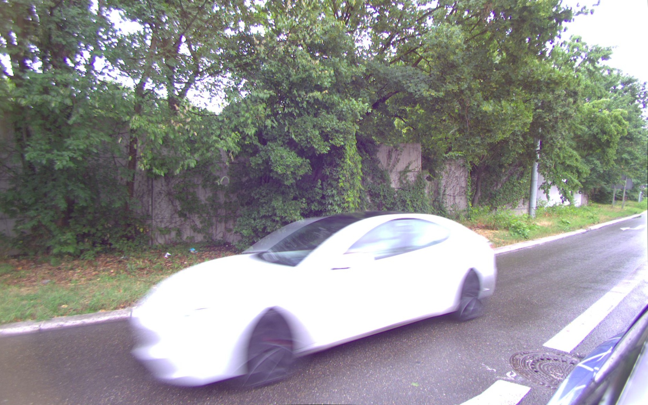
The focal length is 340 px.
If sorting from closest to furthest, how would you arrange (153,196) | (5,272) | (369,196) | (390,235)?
(390,235)
(5,272)
(153,196)
(369,196)

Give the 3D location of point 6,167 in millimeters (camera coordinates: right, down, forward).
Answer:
(-7263, -700, 7784)

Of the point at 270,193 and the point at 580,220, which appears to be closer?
the point at 270,193

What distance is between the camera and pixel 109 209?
25.0ft

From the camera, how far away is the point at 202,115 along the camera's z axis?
680cm

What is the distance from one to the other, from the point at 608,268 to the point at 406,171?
6153 millimetres

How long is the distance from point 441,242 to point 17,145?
675cm

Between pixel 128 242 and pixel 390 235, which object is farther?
pixel 128 242

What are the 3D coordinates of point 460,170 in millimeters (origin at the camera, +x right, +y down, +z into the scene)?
(6549, -1234, 15568)

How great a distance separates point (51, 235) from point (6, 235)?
5.95ft

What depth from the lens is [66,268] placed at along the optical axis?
6213 mm

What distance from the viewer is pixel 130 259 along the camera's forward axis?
7.02 m

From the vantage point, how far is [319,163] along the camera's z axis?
8540 mm

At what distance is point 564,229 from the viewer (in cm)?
1455

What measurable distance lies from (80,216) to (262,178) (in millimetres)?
4207

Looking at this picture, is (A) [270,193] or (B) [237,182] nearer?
(A) [270,193]

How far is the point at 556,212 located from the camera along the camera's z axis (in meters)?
20.3

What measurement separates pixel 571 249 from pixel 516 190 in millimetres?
9877

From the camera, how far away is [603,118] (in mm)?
23295

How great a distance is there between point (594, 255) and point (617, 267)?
5.56 ft

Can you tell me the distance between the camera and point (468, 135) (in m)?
9.99

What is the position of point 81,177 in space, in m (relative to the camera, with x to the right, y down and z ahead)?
(-5.35, -0.46, 7.51)

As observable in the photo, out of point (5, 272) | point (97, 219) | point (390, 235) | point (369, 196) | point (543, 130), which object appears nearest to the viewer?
point (390, 235)
